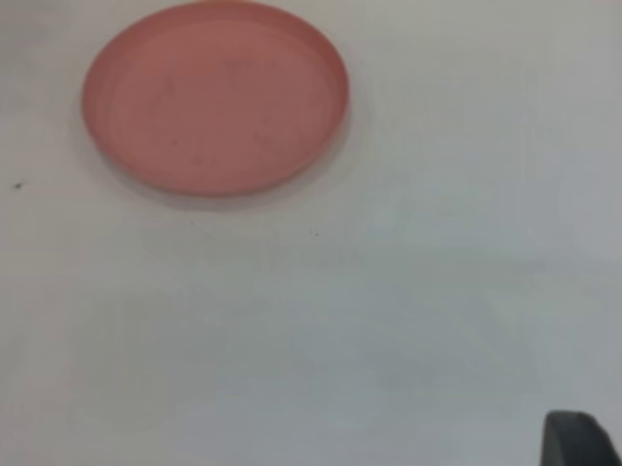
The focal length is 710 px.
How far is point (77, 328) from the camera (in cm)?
47.0
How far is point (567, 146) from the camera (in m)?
0.567
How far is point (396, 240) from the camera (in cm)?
51.5
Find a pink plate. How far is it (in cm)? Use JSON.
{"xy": [216, 98], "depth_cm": 57.2}
